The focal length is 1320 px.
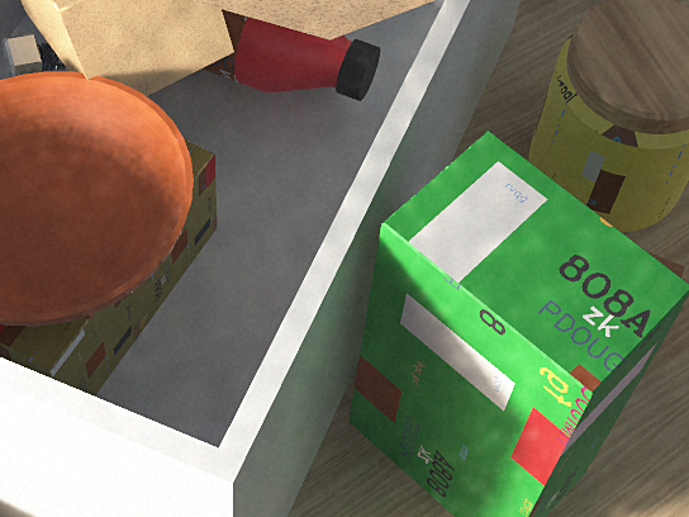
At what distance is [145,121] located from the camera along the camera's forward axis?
58.7 centimetres

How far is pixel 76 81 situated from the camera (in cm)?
59.1

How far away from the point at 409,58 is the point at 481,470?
0.276 metres

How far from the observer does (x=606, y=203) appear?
2.176ft

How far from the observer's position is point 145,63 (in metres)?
0.599

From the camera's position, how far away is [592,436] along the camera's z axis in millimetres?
533

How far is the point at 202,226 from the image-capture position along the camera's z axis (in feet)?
2.129

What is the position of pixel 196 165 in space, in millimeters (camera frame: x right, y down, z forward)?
(-68, -43, 613)

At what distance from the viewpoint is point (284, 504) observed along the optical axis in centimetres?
57.2

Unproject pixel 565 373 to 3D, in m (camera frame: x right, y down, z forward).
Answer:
(0.075, 0.039, 0.450)

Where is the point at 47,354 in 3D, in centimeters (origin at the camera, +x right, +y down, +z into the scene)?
(-12.5, 4.0, 55.8)

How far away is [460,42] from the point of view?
0.561 m

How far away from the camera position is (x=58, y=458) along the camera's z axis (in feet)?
1.559
